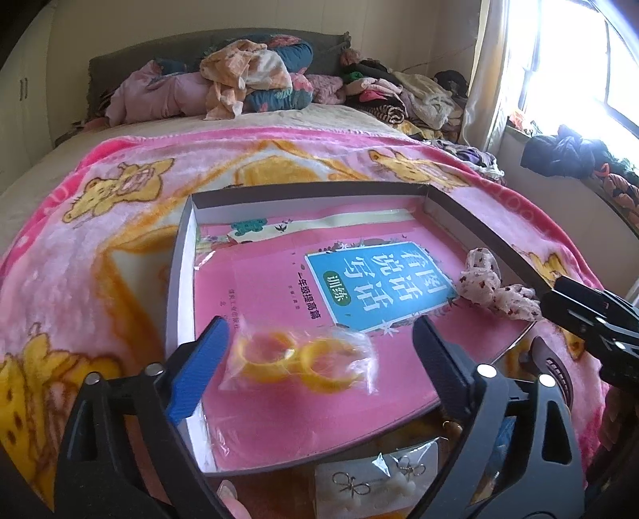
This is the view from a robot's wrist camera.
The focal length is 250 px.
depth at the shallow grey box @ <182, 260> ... 6.0 inches
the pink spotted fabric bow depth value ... 6.3 inches
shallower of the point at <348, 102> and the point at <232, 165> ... the point at <232, 165>
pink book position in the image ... <320, 304>
